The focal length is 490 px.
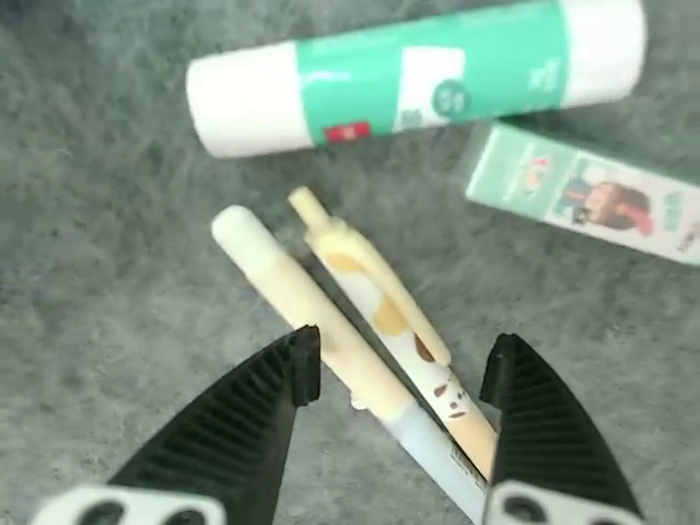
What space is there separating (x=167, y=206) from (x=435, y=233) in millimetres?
67

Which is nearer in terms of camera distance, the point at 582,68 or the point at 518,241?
the point at 582,68

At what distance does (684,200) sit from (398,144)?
0.06 meters

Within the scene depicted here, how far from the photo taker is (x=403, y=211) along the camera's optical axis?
0.12 meters

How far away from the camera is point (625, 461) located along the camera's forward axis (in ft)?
0.51

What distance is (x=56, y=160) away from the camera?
11.9cm

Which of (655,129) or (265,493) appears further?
(655,129)

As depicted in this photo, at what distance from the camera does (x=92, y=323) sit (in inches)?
5.55

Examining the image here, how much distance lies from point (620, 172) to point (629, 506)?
61 mm

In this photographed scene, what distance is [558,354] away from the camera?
139mm

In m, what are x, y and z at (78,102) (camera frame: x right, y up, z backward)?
(-0.064, 0.037, -0.113)

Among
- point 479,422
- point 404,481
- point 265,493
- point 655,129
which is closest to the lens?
point 265,493

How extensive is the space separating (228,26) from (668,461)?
6.93 inches

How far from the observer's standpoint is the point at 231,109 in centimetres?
9.3

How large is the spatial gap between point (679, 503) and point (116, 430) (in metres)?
0.19

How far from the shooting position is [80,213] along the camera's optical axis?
12.5cm

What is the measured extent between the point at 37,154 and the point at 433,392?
4.54 inches

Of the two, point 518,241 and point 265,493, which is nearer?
point 265,493

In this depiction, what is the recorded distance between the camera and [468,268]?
12.8cm

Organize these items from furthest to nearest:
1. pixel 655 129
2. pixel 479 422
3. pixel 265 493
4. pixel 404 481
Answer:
pixel 404 481 > pixel 479 422 > pixel 655 129 > pixel 265 493

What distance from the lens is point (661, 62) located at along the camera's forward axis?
0.10 meters

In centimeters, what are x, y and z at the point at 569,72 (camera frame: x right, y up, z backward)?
(3.7, 3.4, -8.9)

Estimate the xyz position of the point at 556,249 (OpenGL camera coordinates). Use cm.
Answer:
(4.9, 0.3, -12.4)
